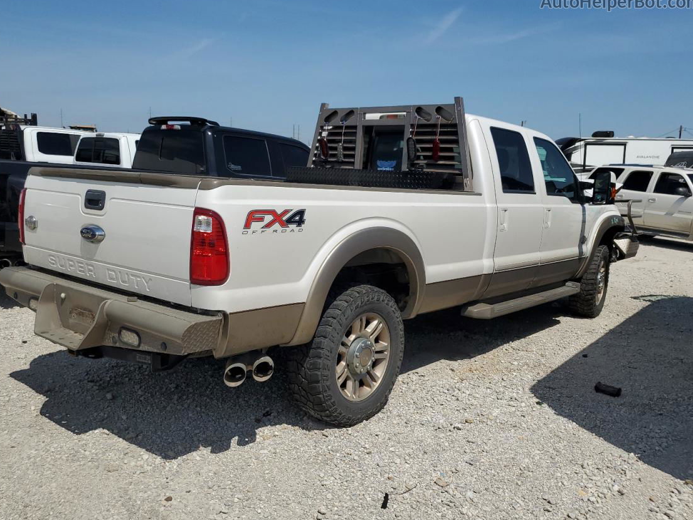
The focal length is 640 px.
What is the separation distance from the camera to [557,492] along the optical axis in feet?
11.1

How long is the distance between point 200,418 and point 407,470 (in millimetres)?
1405

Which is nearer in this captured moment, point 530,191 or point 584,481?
point 584,481

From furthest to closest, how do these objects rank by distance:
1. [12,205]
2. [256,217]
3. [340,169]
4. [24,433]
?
[12,205]
[340,169]
[24,433]
[256,217]

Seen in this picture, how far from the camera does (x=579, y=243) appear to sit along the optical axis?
21.3ft

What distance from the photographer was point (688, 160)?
59.3 ft

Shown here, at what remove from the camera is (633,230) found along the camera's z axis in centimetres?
784

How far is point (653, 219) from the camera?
1437 cm

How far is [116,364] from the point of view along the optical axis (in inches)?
199

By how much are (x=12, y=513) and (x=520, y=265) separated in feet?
13.4

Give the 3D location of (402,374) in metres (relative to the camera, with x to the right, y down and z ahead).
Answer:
(0.44, 0.91, 5.06)

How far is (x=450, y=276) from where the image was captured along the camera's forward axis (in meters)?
4.67

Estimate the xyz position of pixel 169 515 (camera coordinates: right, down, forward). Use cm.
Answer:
(-85, 122, 306)

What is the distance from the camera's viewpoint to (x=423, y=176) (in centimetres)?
502

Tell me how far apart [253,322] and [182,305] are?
0.37 meters

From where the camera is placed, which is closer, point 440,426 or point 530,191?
point 440,426

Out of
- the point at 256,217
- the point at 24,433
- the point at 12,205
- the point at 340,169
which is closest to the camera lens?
the point at 256,217

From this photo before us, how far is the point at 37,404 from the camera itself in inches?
168

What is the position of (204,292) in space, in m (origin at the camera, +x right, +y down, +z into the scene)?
(-0.70, 0.16, 3.14)

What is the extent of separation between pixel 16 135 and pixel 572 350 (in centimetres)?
1165

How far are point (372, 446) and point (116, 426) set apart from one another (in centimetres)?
159

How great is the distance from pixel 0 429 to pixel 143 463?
1.03 metres

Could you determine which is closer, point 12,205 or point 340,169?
point 340,169
